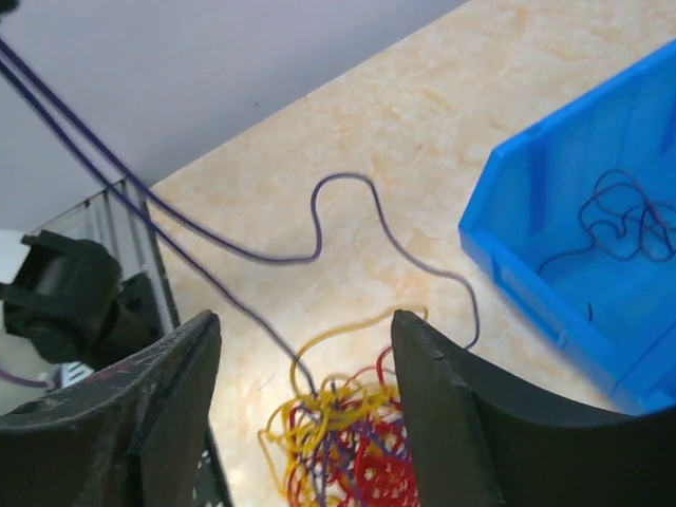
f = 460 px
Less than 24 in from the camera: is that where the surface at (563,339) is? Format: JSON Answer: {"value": true}
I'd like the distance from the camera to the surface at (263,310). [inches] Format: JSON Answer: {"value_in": 17.3}
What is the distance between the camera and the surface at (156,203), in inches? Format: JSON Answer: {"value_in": 23.3}
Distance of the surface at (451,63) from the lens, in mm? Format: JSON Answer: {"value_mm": 583}
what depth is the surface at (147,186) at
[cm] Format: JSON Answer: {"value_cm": 67.2}
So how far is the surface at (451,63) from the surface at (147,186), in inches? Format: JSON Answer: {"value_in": 18.1}
